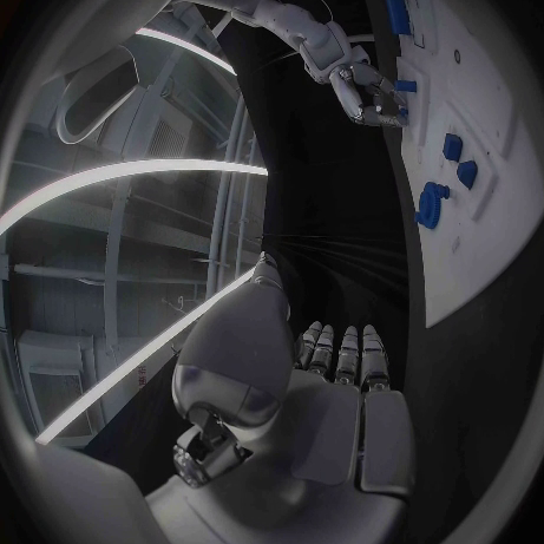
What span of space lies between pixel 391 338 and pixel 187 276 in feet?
8.153

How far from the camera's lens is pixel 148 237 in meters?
1.656

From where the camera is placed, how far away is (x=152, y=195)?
1690 mm

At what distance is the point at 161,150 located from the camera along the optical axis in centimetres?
167.4

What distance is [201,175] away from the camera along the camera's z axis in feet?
7.178

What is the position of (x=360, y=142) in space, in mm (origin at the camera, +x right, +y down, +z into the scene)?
(697, -830, 990)

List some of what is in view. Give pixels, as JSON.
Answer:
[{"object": "board", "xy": [486, 227]}]

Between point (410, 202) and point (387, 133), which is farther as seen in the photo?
point (387, 133)

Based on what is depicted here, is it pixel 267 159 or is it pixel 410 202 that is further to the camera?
pixel 267 159

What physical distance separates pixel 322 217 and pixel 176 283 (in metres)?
2.137

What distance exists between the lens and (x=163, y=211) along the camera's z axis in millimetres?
1843

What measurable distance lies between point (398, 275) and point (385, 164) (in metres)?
0.691

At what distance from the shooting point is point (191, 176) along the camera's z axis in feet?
6.849

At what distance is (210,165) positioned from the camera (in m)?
1.520

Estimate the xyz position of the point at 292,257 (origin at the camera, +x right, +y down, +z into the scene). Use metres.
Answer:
(0.174, -0.100, 1.382)

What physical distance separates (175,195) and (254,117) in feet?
4.739

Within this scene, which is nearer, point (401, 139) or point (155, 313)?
point (401, 139)

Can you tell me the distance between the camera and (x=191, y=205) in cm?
216.2
